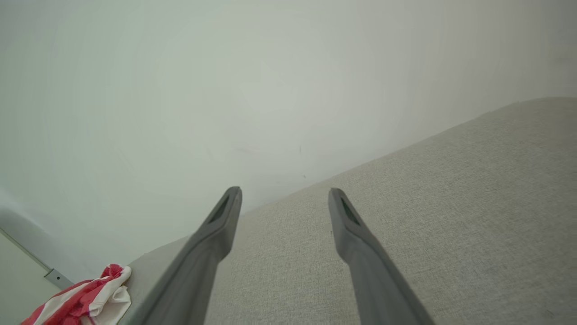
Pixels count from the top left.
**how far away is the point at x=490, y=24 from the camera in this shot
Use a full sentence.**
In camera coordinates, the point at x=490, y=24 has a depth of 48.5 cm.

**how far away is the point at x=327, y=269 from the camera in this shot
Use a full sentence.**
In camera coordinates, the point at x=327, y=269 has a depth of 24.6 cm.

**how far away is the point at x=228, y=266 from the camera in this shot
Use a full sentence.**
In camera coordinates, the point at x=228, y=266 has a depth of 33.1 cm.

